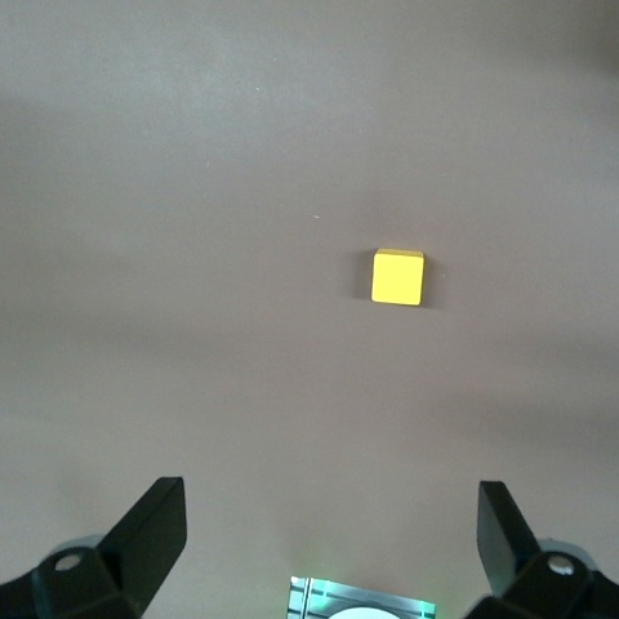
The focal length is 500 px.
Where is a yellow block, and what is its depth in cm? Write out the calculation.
Pixel: (399, 267)
Edge pixels: (395, 304), (399, 251)
Span in the image = √((399 - 395)² + (304 - 251)²) = 53 px
Actual span ≈ 5.4 cm
Depth = focal length · actual span / span in the image = 500 · 5.4 / 53 = 50.9 cm
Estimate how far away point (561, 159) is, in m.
0.512
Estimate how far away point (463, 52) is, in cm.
49.6
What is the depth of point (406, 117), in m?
0.516
